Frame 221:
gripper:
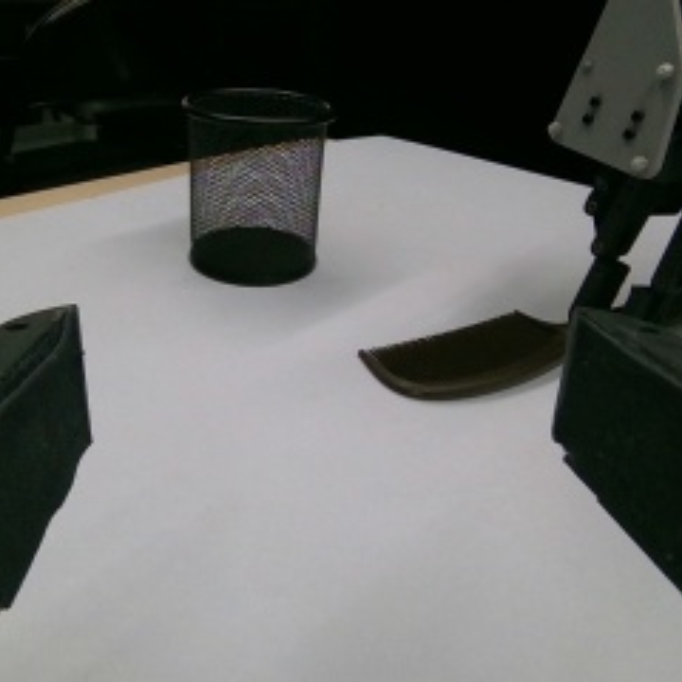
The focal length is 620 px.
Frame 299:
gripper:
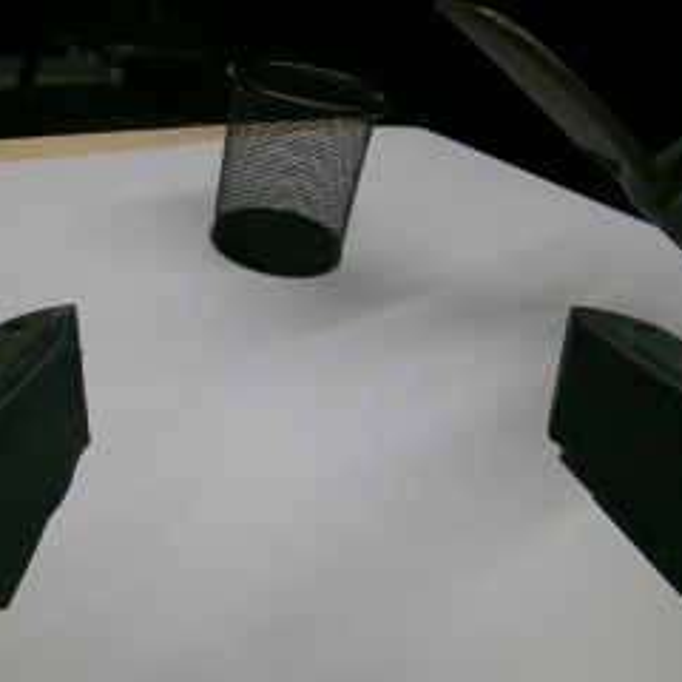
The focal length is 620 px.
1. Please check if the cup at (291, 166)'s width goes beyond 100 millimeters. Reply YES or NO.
NO
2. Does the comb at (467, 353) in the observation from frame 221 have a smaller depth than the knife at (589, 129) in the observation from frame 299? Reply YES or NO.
NO
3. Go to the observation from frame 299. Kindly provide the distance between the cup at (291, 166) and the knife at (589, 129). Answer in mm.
~141 millimeters
